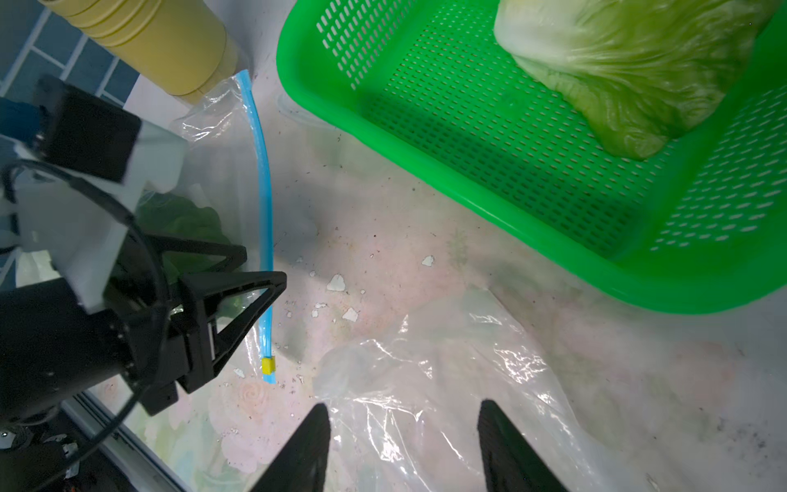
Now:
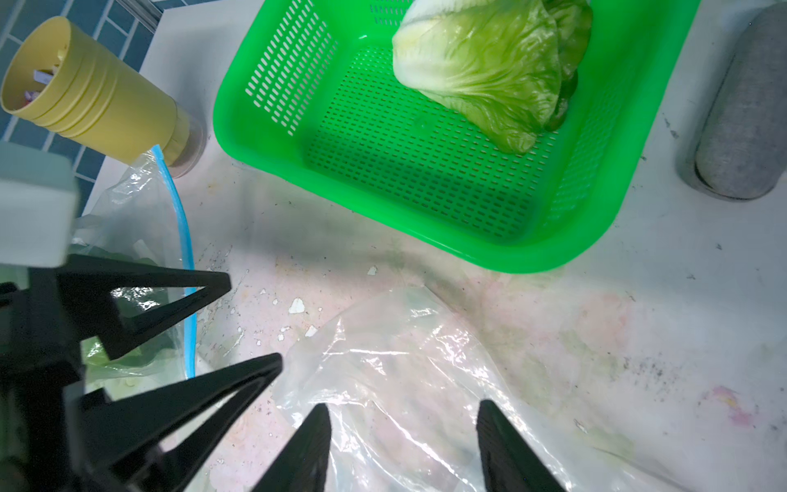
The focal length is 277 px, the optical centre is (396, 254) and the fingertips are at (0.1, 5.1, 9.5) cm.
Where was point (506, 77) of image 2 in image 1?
[658, 59]
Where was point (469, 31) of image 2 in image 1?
out of view
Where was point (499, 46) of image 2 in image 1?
[664, 17]
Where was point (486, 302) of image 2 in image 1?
[559, 322]
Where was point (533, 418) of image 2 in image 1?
[600, 463]
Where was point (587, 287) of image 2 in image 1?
[686, 329]
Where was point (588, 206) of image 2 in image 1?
[752, 243]
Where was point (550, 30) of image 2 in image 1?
[750, 5]
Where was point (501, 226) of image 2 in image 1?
[592, 239]
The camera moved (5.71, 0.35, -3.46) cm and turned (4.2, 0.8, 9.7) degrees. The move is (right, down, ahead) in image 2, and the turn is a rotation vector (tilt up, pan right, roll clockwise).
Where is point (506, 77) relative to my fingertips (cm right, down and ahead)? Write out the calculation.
In image 1: (658, 59)
Lens distortion: small
With the camera's turn undone = (658, 59) rotated by (-4.2, -0.8, -9.7) degrees = (605, 52)
Shift in x = 605 − 506 = 99 px
Pixels from centre = 605 − 396 = 209 px
Depth = (focal length × move right − pixels from centre × move ahead) ÷ shift = (277 × 5.71 − 209 × (-3.46)) ÷ 99 = (1581.67 − (-723.14)) ÷ 99 = 2304.81 ÷ 99 = 23.3 cm
Right of the camera ≈ 9.1 cm
Down from the camera ≈ -14.0 cm
From the fingertips = (right, down, depth) − fingertips = (9.1, -14.0, 23.3) − (0.1, 5.1, 9.5) = (9.0, -19.1, 13.8) cm
Between the fingers? no
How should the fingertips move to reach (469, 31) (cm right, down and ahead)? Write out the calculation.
In image 1: out of view, so can't triangulate
Depth by eye ≈ 22.3 cm
Right of the camera ≈ 5.8 cm
Down from the camera ≈ -16.8 cm
From the fingertips = (right, down, depth) − fingertips = (5.8, -16.8, 22.3) − (0.1, 5.1, 9.5) = (5.7, -21.9, 12.8) cm
Between the fingers? no
